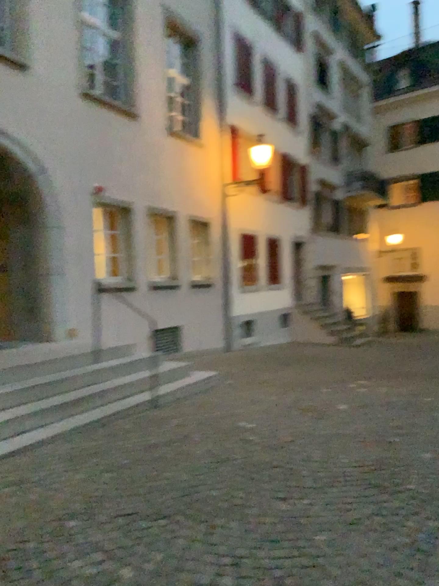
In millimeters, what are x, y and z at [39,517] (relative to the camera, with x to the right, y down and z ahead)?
(-1077, 1382, 2932)

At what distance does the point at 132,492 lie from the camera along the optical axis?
3.34 metres

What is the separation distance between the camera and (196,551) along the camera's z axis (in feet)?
8.58

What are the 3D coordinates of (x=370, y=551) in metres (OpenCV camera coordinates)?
(0.83, 1.44, 2.67)

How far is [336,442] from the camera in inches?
178

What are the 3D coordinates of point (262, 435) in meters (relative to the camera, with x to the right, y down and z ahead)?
(0.43, 1.43, 4.72)

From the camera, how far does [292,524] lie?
116 inches

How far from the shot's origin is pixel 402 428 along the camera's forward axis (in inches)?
193

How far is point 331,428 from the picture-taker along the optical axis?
16.2 ft

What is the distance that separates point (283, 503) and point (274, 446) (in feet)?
3.81

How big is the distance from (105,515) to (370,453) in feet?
7.73

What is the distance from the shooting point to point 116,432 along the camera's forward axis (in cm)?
459

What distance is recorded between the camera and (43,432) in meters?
4.39

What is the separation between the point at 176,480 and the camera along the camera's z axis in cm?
356
